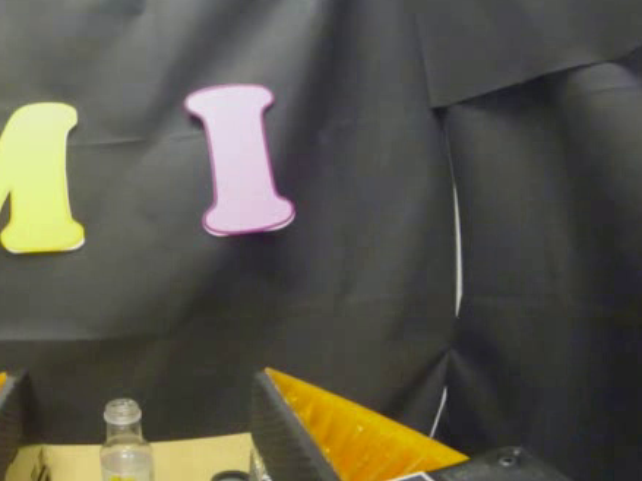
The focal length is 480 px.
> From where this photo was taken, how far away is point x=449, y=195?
Approximately 1.028 m.
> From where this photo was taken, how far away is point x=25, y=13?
Approximately 0.625 m.
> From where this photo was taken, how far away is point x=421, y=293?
Approximately 0.988 m.
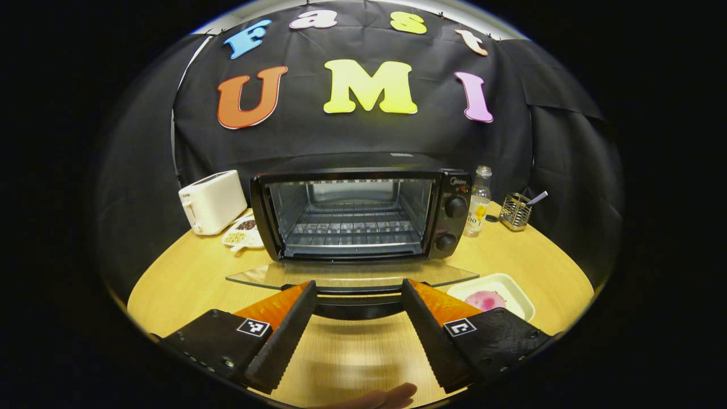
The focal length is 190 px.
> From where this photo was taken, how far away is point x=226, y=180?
Approximately 0.398 m.
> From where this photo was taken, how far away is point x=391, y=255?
Approximately 0.285 m.
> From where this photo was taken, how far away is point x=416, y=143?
Approximately 0.552 m.
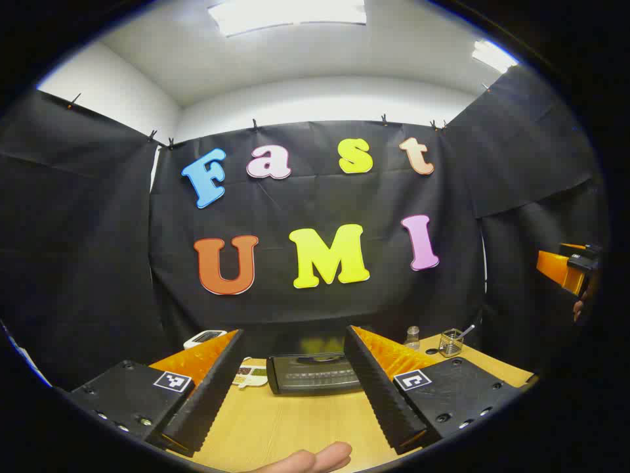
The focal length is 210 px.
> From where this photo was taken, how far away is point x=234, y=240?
Approximately 0.838 m.
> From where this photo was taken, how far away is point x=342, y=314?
Approximately 0.791 m.
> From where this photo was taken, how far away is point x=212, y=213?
Approximately 0.860 m.
